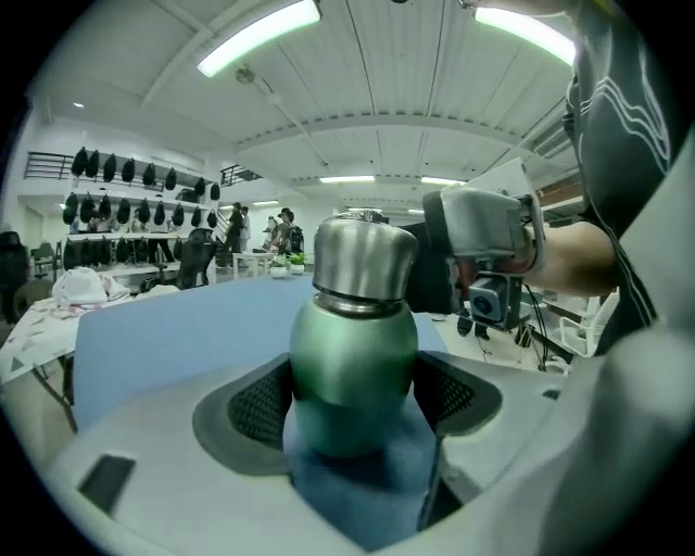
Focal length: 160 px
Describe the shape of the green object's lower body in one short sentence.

It is rounded and bulbous, narrowing towards the neck.

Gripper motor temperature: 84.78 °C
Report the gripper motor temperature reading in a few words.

84.78 °C

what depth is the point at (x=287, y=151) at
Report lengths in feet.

9.1 feet

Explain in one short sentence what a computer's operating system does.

It manages the computer's hardware and lets other programs run on it.

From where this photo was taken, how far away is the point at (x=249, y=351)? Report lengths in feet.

0.6 feet

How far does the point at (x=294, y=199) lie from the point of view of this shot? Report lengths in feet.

16.8 feet

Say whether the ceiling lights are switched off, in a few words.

No, they are lit.

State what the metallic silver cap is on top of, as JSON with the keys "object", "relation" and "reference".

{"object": "silver cap", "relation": "on", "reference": "green bottle"}

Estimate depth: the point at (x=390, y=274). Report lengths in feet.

0.3 feet

